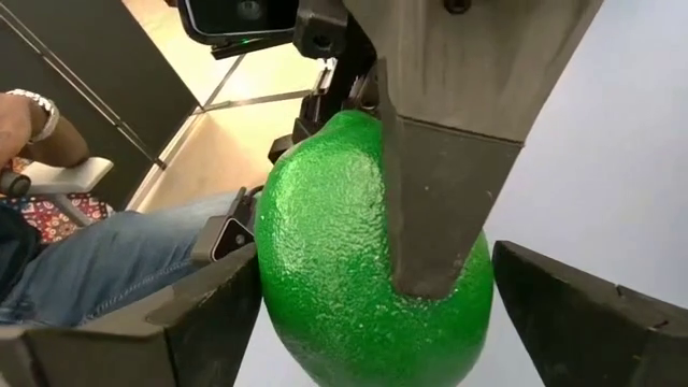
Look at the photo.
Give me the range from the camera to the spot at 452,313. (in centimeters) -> It's about 7.8cm away.
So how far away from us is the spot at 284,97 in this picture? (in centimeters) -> Roughly 217.8cm from the viewpoint.
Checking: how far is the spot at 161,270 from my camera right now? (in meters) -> 0.674m, roughly.
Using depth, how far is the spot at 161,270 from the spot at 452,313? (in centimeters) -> It's about 71.8cm.
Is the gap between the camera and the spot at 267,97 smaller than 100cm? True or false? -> false
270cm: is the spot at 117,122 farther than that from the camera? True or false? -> false
